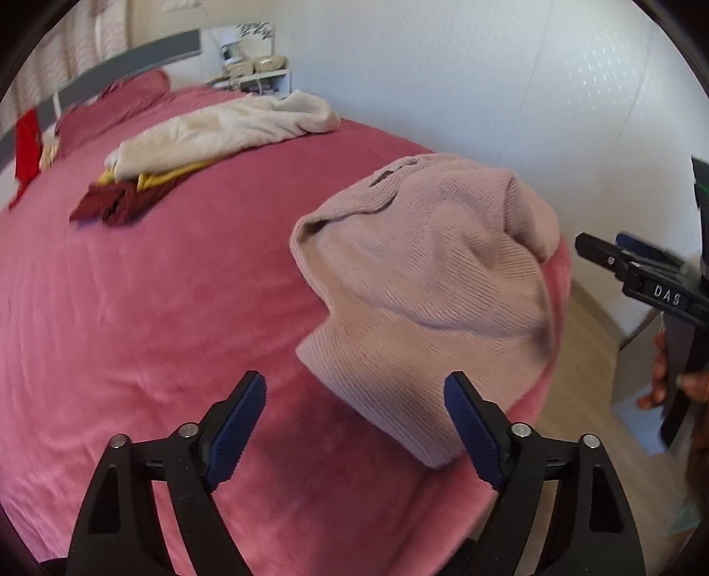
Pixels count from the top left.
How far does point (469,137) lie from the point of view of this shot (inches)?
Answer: Approximately 37.9 inches
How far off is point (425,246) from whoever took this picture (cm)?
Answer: Approximately 23.7 centimetres
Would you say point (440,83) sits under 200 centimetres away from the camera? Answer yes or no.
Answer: Yes
